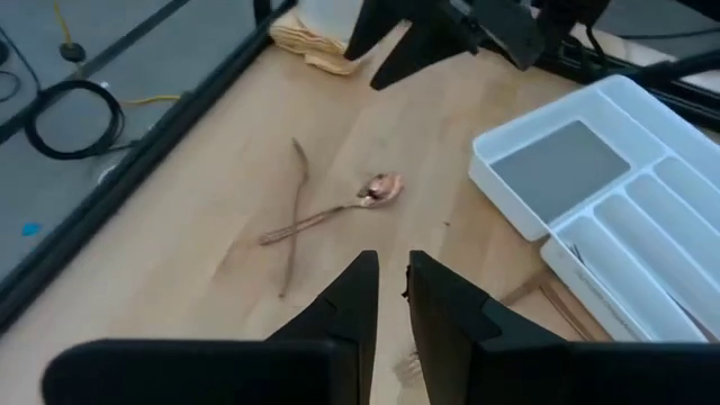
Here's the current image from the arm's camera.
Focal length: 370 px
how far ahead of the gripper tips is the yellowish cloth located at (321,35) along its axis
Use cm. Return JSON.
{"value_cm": 42.2}
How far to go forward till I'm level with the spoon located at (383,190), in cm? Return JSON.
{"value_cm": 27.5}
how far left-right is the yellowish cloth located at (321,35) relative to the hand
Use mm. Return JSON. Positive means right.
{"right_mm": -66}
